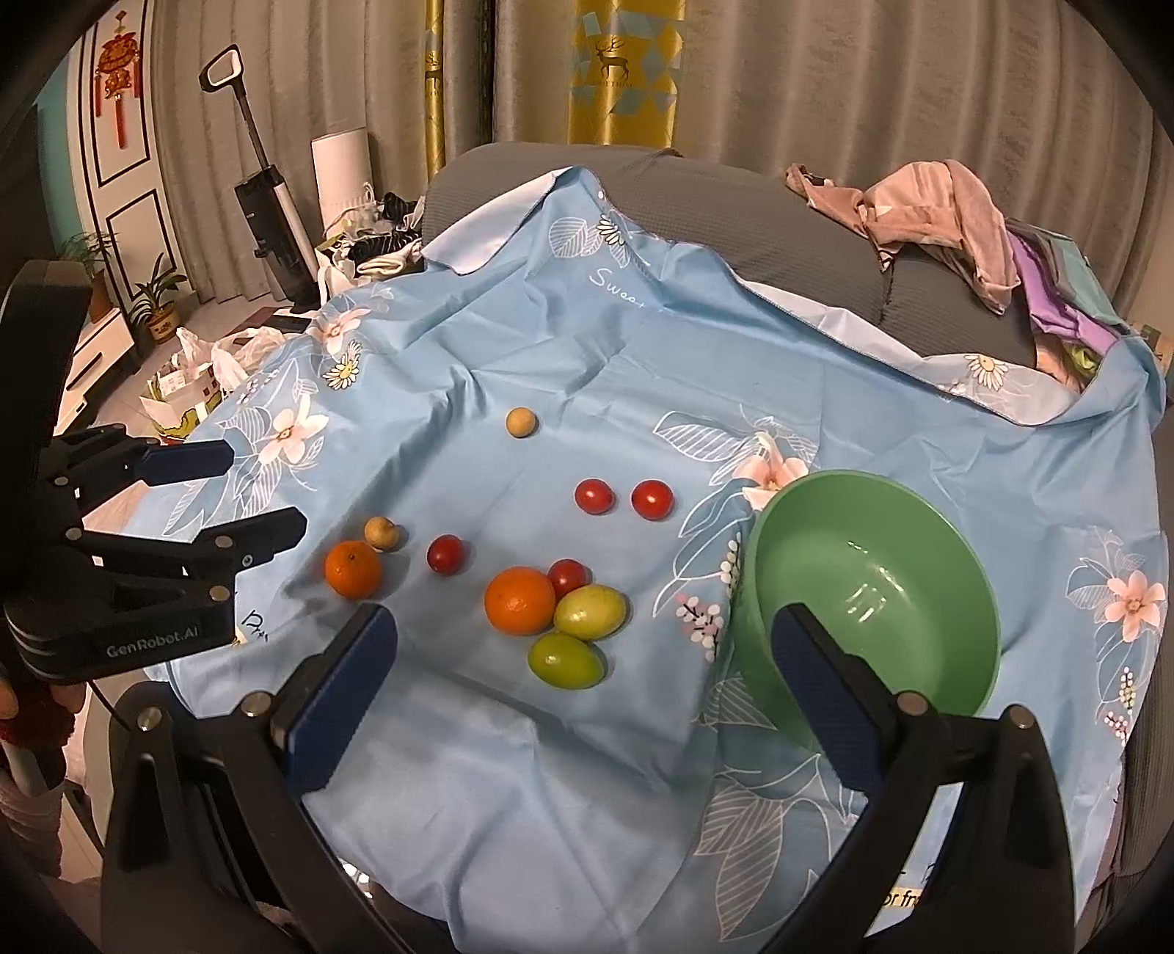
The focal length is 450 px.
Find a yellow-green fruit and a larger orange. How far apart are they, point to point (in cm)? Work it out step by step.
Yellow-green fruit: at (593, 610), depth ≈ 27.0 cm
Larger orange: at (519, 597), depth ≈ 26.6 cm
Offset across the image ≈ 4.6 cm
Depth offset = 27.0 − 26.6 = 0.4 cm
Straight-line distance = √(offset across the image² + depth offset²) = √(4.6² + 0.4²) = 4.6 cm
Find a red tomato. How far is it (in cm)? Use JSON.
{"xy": [650, 498], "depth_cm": 34.4}
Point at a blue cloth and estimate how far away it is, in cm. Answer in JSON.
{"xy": [642, 809], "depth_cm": 18.1}
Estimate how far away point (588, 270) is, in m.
0.598
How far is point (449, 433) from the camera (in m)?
0.405
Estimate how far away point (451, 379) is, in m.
0.409
